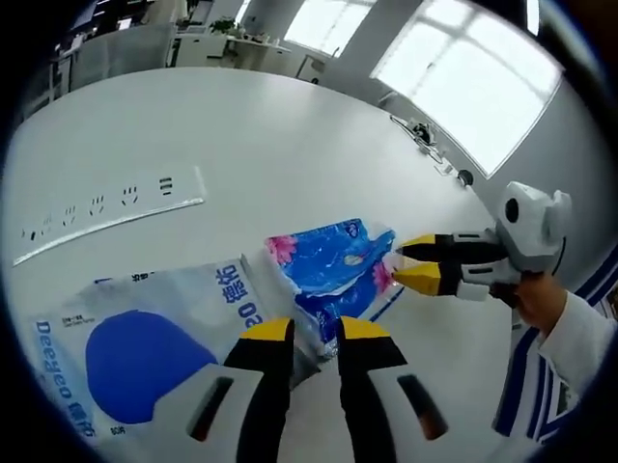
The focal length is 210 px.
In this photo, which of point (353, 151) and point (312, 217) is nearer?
point (312, 217)

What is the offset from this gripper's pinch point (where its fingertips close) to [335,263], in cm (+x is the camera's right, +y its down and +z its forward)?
(2.1, -1.9, 6.5)

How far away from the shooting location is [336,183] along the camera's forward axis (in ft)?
0.950

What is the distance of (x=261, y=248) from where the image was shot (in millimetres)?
175

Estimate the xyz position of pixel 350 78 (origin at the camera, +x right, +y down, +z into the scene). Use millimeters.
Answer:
(433, -1931, 2044)

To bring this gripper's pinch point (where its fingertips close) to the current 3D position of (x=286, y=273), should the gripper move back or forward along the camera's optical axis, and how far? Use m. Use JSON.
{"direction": "forward", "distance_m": 0.034}

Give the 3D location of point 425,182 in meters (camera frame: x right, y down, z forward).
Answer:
(0.318, -0.138, 0.522)

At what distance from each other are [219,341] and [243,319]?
0.076ft

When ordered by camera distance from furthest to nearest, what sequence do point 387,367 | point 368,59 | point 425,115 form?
point 368,59, point 425,115, point 387,367

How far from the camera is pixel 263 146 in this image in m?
0.268

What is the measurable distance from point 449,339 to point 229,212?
31.6 cm

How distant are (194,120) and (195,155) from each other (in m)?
0.102

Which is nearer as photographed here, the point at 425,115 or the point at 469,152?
the point at 469,152

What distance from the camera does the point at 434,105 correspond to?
152.3 centimetres

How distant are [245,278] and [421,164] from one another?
28.44 inches

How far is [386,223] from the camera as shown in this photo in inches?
11.38

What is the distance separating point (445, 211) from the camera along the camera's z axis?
1.531 feet

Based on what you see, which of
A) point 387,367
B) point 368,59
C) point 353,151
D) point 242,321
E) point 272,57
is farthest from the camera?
point 272,57

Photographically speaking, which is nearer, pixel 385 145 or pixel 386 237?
pixel 386 237

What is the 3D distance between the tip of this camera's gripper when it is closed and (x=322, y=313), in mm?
37

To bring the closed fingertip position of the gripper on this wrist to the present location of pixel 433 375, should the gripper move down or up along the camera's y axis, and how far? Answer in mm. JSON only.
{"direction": "down", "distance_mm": 120}

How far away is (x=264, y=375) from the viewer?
0.196 ft

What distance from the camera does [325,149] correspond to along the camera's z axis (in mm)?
343

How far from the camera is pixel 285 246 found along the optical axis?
0.177m

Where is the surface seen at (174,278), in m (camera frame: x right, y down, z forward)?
(-0.097, 0.033, 0.112)

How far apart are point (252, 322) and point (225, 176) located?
159 mm

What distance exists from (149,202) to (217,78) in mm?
465
